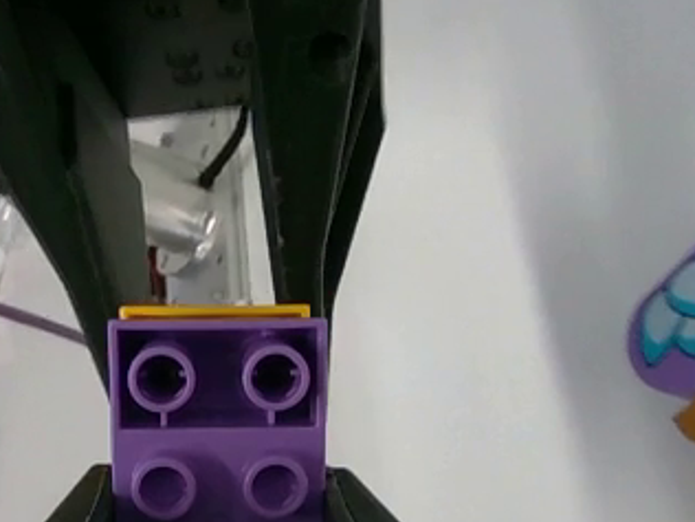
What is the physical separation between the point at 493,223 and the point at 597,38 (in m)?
0.086

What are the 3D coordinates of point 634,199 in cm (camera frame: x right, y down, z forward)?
(10.7, -2.2, 34.7)

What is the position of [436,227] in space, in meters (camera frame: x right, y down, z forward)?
(0.041, -0.015, 0.429)

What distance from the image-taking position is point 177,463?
0.117m

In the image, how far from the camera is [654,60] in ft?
1.186

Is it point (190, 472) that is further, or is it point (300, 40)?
point (300, 40)

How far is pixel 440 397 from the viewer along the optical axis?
1.288ft

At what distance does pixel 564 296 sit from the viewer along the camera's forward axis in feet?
1.176

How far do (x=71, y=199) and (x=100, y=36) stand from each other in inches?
1.58

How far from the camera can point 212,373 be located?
12.4 centimetres

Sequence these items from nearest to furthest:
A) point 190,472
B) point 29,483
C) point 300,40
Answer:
point 190,472 → point 300,40 → point 29,483

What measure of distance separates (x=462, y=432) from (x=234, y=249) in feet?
0.800

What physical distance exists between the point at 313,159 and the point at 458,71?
0.308 m

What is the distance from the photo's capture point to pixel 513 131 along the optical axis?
409 millimetres

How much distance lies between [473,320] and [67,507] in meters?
0.293

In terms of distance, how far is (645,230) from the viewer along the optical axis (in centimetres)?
33.9

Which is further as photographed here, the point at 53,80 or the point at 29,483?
the point at 29,483

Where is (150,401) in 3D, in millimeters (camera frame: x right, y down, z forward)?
(-27, 20, 118)

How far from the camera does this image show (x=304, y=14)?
0.145 m

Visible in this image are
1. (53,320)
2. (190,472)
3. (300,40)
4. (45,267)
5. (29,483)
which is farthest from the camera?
(45,267)

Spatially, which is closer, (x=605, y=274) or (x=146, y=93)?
(x=146, y=93)

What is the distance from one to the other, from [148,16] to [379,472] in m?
0.279

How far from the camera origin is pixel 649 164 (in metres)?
0.348
